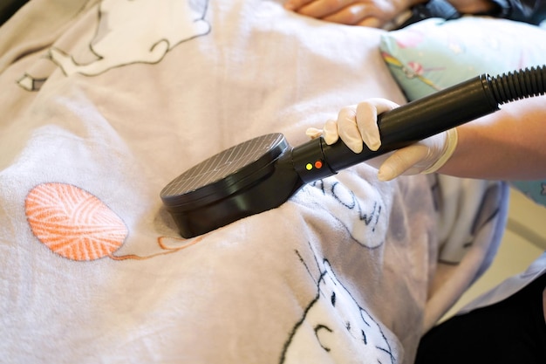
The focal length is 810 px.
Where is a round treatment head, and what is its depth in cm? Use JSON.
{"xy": [226, 187], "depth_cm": 94.6}
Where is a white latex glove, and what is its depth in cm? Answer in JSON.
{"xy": [368, 133], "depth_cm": 92.7}
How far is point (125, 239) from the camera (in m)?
0.989
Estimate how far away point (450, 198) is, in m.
1.333
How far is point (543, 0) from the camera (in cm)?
140.9
